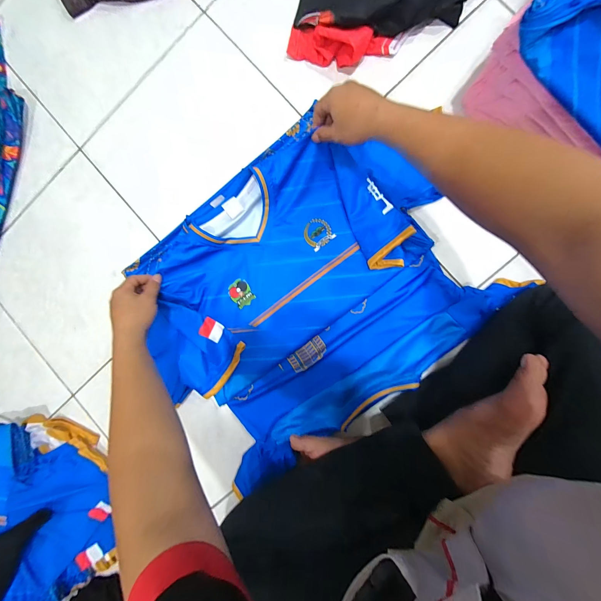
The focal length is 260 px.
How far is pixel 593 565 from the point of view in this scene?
18.2 centimetres

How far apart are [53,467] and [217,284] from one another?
1.784 feet

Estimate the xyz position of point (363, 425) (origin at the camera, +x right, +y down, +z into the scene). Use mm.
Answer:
(130, 256, 527)

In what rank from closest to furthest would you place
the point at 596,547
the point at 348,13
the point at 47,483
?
the point at 596,547 < the point at 348,13 < the point at 47,483

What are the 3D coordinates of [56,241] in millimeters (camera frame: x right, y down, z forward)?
(-560, -136, 594)

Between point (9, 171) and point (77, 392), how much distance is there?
21.37 inches

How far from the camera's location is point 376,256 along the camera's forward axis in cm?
48.3

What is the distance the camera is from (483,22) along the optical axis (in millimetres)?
479

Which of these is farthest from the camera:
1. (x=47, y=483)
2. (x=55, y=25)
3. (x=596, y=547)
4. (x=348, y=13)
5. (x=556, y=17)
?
(x=55, y=25)

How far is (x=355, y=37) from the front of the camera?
46.8cm

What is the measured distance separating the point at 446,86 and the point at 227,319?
62.4 cm

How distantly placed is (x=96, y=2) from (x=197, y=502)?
1.017m

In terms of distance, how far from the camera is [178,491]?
29.1 centimetres

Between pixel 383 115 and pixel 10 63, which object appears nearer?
pixel 383 115

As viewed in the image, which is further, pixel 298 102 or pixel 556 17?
pixel 298 102

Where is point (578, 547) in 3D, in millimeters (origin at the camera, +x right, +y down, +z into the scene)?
(213, 189, 197)

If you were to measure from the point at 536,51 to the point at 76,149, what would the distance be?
891 mm

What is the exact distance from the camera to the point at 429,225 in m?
0.511

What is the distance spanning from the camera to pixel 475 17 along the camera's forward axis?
488 mm

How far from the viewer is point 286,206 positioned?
1.629 feet

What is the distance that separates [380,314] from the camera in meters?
0.517

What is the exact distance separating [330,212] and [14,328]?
800 mm
